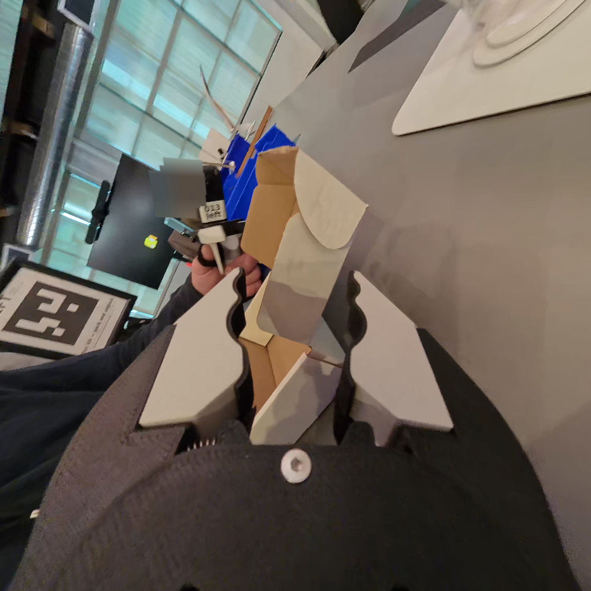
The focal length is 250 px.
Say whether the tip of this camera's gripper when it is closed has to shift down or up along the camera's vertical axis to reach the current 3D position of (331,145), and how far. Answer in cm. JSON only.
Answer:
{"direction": "up", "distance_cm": 26.2}

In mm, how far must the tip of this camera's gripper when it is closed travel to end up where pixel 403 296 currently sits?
94

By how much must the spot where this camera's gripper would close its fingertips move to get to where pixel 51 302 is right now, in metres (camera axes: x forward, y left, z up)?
(0.555, 0.696, -0.034)

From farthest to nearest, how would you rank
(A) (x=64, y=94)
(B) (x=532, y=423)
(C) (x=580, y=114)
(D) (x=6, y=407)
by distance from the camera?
(A) (x=64, y=94) > (D) (x=6, y=407) > (C) (x=580, y=114) > (B) (x=532, y=423)

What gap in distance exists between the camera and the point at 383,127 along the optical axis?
0.320 meters

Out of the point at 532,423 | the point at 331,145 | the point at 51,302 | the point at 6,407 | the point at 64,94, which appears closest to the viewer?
the point at 532,423

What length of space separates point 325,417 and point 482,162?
23.1 centimetres

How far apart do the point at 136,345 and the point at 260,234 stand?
1.312 feet

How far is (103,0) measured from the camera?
119.56 inches

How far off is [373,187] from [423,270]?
14.2cm

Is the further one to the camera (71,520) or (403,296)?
(403,296)

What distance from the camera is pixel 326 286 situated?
14.4 centimetres

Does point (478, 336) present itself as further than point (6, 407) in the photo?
No

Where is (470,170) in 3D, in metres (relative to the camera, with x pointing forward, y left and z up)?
(0.185, -0.130, 0.093)

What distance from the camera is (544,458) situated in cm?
10.2

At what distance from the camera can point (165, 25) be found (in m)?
3.579

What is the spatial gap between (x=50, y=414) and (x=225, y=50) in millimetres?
5406

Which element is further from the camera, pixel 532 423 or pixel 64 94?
pixel 64 94

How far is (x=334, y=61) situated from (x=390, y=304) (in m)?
0.876

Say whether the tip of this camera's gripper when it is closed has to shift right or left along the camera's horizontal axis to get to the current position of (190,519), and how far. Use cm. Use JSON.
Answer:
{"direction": "left", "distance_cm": 1.9}

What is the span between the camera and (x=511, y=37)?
0.607 ft

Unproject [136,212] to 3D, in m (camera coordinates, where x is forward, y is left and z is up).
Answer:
(3.231, 2.068, 1.085)

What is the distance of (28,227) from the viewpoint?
11.751 ft

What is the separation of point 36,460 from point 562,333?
483mm

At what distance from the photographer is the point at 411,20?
364 millimetres

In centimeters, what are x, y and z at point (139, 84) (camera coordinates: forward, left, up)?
(379.0, 238.8, 322.5)

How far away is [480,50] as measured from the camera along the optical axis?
210mm
